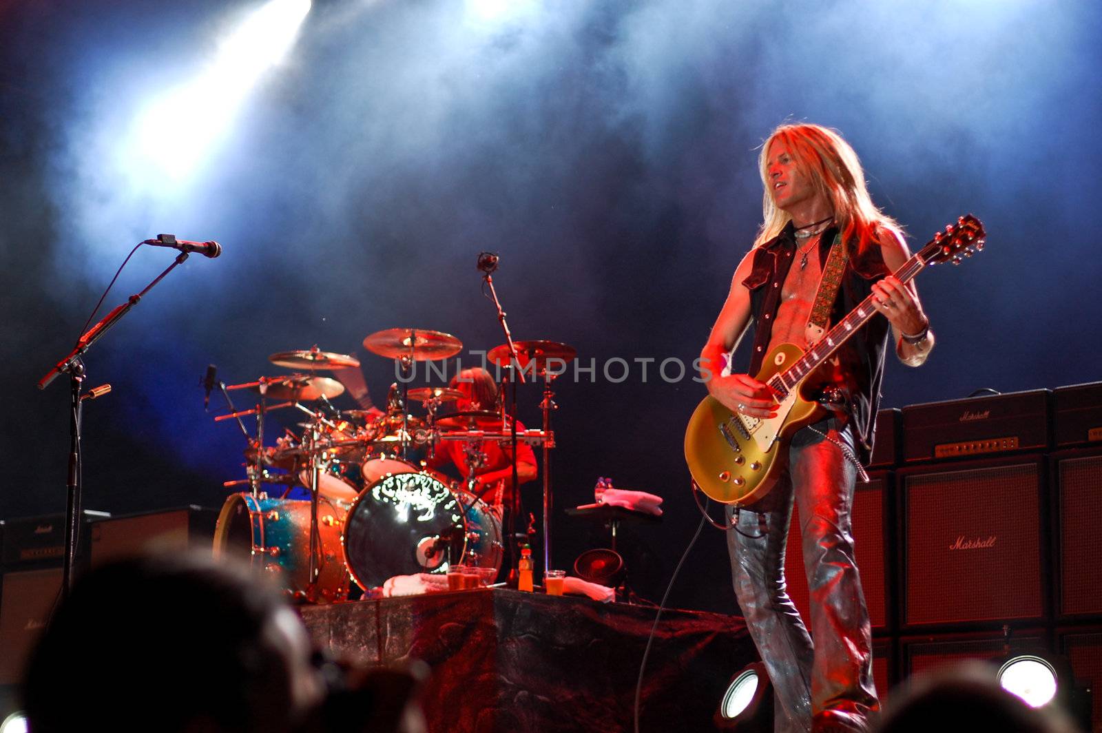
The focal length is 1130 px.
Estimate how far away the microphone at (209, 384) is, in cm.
743.4
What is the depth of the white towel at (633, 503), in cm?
665.6
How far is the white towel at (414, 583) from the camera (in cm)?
509.0
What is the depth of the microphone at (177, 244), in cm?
491.8
